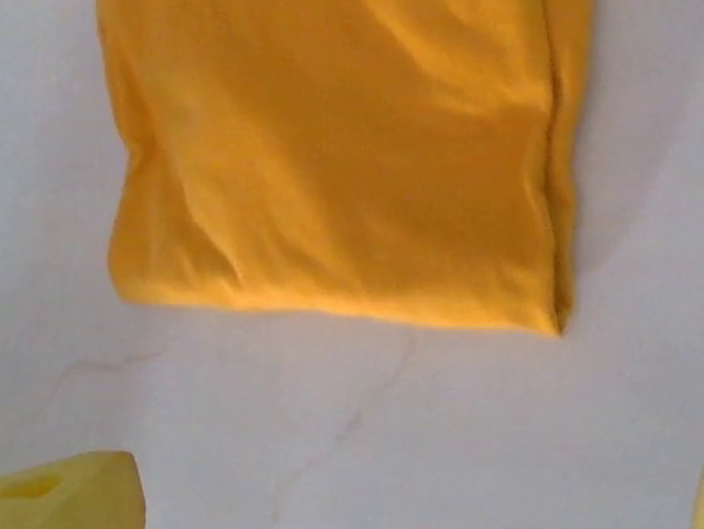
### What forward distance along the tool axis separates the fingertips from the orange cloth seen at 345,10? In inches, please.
10.3 in along the approach axis.

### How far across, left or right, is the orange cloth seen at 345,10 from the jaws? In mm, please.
32 mm to the left.

